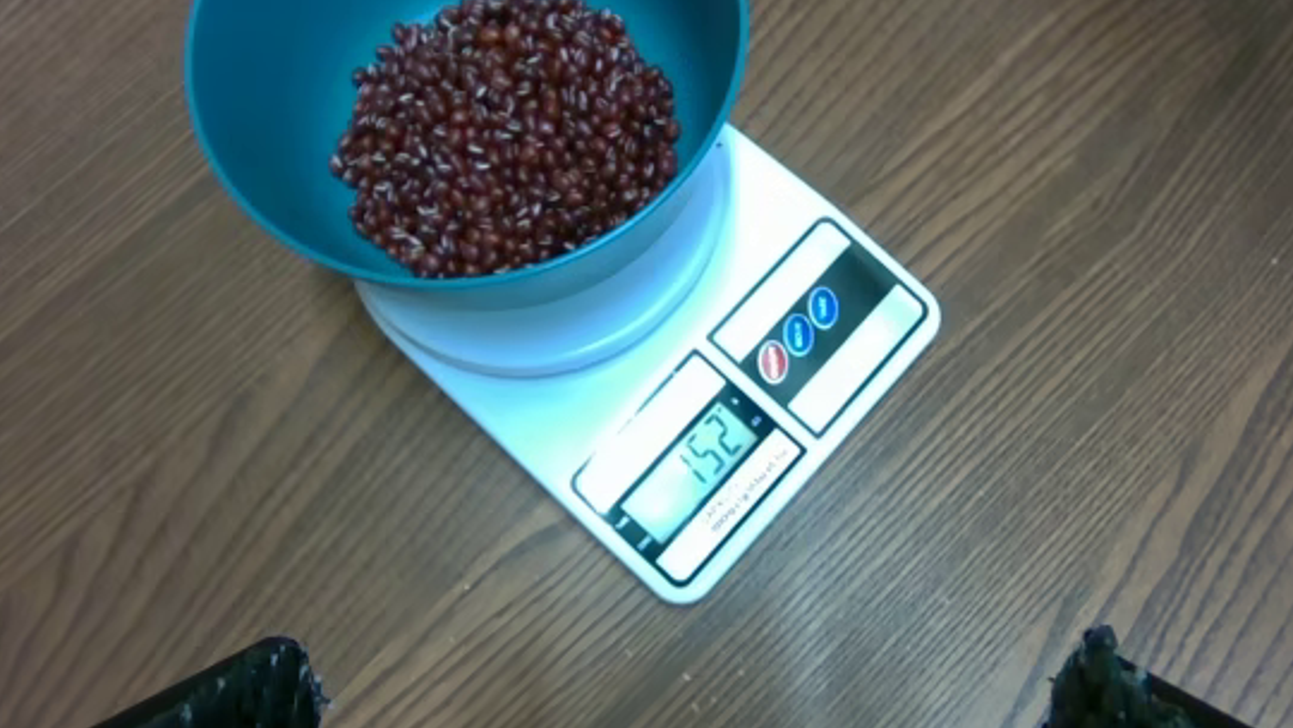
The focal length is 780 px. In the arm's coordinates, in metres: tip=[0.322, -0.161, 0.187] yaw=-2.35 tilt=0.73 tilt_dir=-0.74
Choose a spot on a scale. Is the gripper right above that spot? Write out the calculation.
Scale: pixel (674, 391)
Spot straight below the gripper: (709, 645)
Offset right in the picture ≈ -0.014 m
Offset up in the picture ≈ 0.089 m
Picture right, in the arm's axes = (cos(yaw), sin(yaw)) = (cos(-2.35), sin(-2.35)) = (-0.703, -0.711)
Picture up, in the arm's axes = (-sin(yaw), cos(yaw)) = (0.711, -0.703)
Move = offset right * picture right + offset up * picture up = -0.014 * (-0.703, -0.711) + 0.089 * (0.711, -0.703) = (0.073, -0.053) m
New position = tip + move = (0.322, -0.161) + (0.073, -0.053) = (0.395, -0.214) m
Length of the move = sqrt(0.073^2 + (-0.053)^2) = 0.090 m
Lined up (within 0.02 m)? 0.090 >= 0.02, so no
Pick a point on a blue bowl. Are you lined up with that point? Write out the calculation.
Blue bowl: pixel (286, 34)
Spot straight below the gripper: (709, 645)
Offset right in the picture ≈ -0.142 m
Offset up in the picture ≈ 0.195 m
Picture right, in the arm's axes = (cos(yaw), sin(yaw)) = (cos(-2.35), sin(-2.35)) = (-0.703, -0.711)
Picture up, in the arm's axes = (-sin(yaw), cos(yaw)) = (0.711, -0.703)
Move = offset right * picture right + offset up * picture up = -0.142 * (-0.703, -0.711) + 0.195 * (0.711, -0.703) = (0.238, -0.036) m
New position = tip + move = (0.322, -0.161) + (0.238, -0.036) = (0.560, -0.197) m
Length of the move = sqrt(0.238^2 + (-0.036)^2) = 0.241 m
Lined up (within 0.02 m)? 0.241 >= 0.02, so no
